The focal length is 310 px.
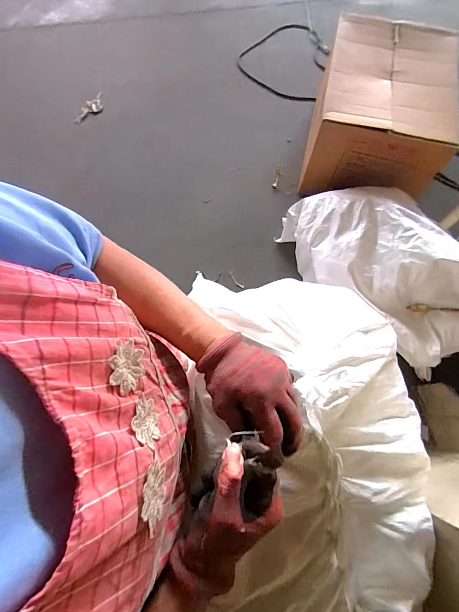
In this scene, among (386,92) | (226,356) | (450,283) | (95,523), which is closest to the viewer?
(95,523)

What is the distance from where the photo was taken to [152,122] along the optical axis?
1797 millimetres

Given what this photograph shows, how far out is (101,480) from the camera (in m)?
0.202

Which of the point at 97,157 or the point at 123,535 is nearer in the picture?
the point at 123,535

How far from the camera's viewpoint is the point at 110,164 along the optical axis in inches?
80.16

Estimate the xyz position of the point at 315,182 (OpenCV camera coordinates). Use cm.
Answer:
(37.2, -54.0, 129.2)

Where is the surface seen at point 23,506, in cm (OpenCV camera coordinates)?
(-11.1, 10.7, 18.1)

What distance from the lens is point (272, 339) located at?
400 millimetres

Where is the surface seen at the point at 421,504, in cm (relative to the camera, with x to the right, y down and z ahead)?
(24.9, 25.3, 41.8)

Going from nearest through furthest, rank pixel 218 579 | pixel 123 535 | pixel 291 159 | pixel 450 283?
1. pixel 123 535
2. pixel 218 579
3. pixel 450 283
4. pixel 291 159

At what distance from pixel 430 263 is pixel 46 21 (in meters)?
2.329

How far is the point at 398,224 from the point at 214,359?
893 mm

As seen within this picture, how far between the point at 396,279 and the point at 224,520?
0.900 m

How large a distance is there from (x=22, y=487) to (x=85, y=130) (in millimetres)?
2295

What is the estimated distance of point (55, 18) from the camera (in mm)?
1655

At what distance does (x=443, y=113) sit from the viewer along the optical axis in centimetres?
97.9

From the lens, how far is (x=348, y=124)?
100.5 centimetres

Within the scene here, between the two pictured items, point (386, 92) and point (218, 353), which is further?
point (386, 92)

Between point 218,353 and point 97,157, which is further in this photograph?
point 97,157

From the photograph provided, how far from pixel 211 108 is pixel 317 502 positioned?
1945mm

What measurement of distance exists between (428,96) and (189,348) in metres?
1.254

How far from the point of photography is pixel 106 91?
5.710ft

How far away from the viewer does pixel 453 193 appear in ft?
4.259
